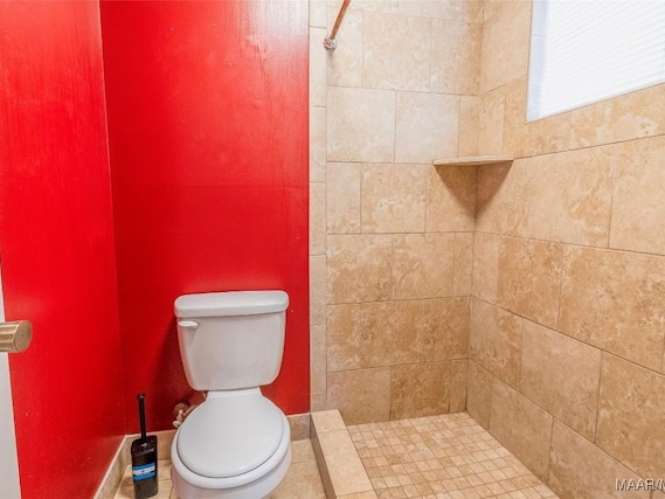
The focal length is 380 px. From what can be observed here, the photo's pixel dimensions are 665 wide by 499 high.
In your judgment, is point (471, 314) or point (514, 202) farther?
point (471, 314)

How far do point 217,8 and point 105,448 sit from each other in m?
1.84

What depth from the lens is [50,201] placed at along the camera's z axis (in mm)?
1066

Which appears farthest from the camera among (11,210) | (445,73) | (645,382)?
(445,73)

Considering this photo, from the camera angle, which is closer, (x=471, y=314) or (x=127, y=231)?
(x=127, y=231)

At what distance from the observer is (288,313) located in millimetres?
1790

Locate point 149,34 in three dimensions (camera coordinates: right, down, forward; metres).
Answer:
(-0.75, -0.88, 1.51)

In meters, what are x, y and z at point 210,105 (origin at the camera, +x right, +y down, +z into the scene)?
(-0.52, -0.61, 1.59)

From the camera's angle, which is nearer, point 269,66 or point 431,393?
point 269,66

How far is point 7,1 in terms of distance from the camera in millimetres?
872

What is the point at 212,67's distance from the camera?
1.58m

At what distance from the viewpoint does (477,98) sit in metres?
1.93

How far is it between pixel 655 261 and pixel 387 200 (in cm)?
102

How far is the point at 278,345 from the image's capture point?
158 cm

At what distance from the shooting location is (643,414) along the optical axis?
1.21 metres

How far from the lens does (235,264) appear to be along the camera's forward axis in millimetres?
1691

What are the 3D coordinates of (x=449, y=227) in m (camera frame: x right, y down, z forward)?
(0.60, -0.11, 1.97)

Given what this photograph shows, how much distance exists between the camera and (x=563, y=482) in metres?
1.51

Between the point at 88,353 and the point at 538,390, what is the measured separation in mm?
1772

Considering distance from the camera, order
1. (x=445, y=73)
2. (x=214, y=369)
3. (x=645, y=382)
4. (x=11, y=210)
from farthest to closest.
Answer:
(x=445, y=73), (x=214, y=369), (x=645, y=382), (x=11, y=210)

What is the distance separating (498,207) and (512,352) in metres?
0.67

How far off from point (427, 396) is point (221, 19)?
6.77 ft

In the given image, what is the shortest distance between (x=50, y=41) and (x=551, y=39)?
1824 mm
